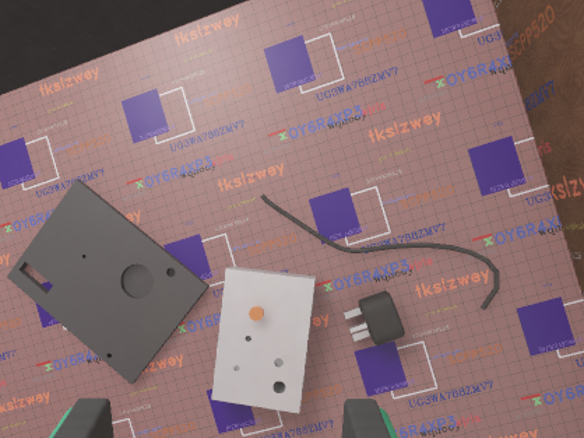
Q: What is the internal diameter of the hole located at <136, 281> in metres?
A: 0.03
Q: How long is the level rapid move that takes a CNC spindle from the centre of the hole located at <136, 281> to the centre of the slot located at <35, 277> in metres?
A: 0.11
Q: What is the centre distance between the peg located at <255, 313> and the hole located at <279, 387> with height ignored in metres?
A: 0.07
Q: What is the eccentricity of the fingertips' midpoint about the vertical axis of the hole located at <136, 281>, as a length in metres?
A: 0.16
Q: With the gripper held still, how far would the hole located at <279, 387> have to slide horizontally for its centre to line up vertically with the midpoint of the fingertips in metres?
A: 0.07
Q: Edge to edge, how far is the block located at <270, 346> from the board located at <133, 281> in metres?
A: 0.02
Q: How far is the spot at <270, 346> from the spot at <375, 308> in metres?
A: 0.10
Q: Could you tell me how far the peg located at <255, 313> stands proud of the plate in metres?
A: 0.01
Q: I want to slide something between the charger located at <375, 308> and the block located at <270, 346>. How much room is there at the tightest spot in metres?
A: 0.03
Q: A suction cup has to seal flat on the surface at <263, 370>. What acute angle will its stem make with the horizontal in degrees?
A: 90
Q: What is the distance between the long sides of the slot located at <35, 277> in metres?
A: 0.01
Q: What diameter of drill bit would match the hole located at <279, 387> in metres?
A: 0.01
